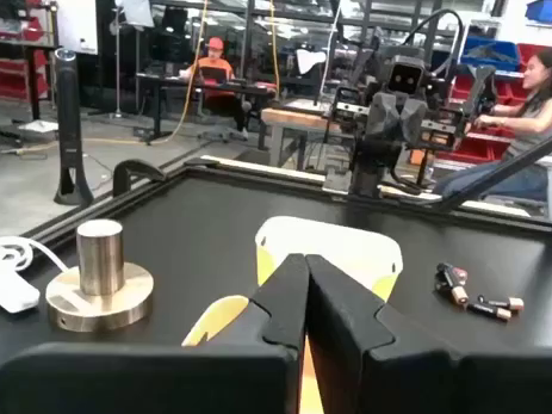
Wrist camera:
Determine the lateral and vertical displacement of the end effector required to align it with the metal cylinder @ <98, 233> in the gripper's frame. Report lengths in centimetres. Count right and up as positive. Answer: [-17.5, -9.2]
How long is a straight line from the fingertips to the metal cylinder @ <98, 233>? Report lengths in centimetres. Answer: 31.0
